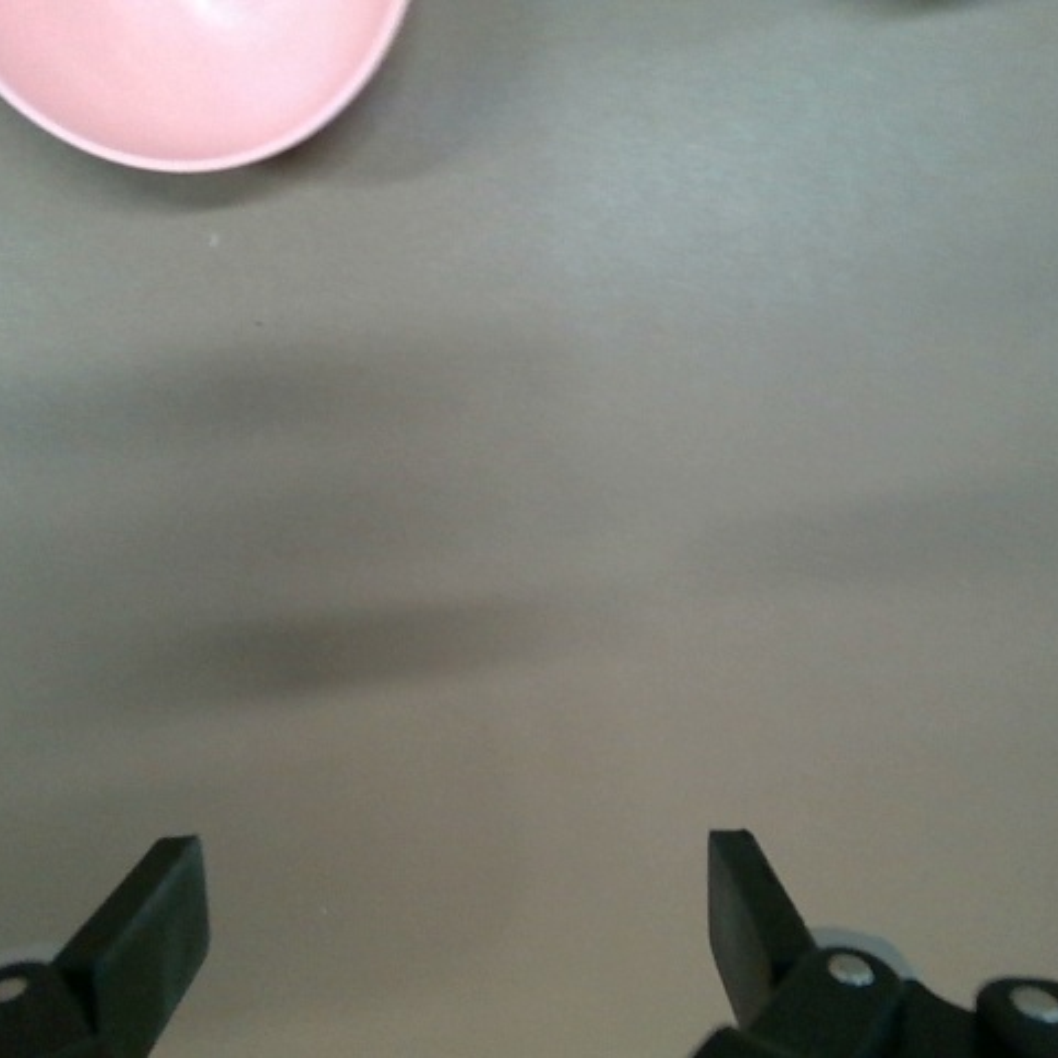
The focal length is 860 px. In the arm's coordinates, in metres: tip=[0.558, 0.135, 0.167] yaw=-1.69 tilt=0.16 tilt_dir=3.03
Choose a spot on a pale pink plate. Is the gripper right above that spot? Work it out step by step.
Pale pink plate: at (181, 87)
Where the gripper would land: (483, 563)
Error right in the picture ≈ -0.092 m
Error up in the picture ≈ 0.165 m
Picture right, in the arm's axes = (cos(yaw), sin(yaw)) = (cos(-1.69), sin(-1.69)) = (-0.119, -0.993)
Picture up, in the arm's axes = (-sin(yaw), cos(yaw)) = (0.993, -0.119)
Move = error right × picture right + error up × picture up = -0.092 × (-0.119, -0.993) + 0.165 × (0.993, -0.119) = (0.175, 0.072) m
Goal = tip + move = (0.558, 0.135) + (0.175, 0.072) = (0.733, 0.207) m
Length of the move = √(0.175² + 0.072²) = 0.189 m
Lined up (within 0.02 m)? 0.189 ≥ 0.02, so no
